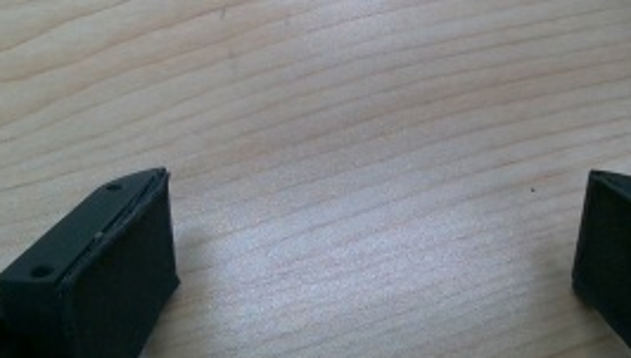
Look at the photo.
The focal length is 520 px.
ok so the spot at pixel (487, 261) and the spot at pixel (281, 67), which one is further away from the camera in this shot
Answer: the spot at pixel (281, 67)
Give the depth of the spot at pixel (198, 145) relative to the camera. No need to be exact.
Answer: 12 centimeters
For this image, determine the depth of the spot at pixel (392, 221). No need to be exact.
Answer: 11 centimeters
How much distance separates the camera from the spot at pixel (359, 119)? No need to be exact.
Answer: 12 centimeters
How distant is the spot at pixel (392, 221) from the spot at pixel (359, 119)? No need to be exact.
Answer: 3 centimeters
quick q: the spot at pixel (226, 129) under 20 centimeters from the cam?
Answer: yes
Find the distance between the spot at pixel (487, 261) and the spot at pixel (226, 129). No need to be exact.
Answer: 6 centimeters
